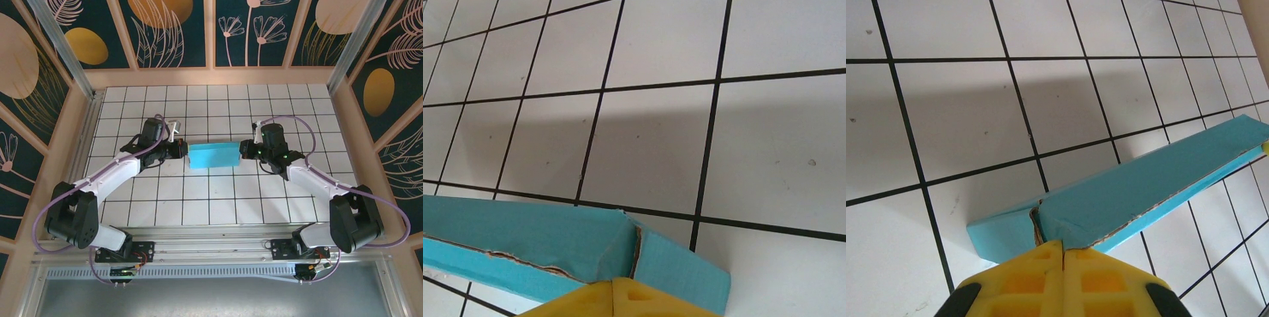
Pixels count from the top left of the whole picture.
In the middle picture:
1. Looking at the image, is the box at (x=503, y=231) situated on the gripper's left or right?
left
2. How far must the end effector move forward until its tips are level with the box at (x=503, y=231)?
about 3.3cm
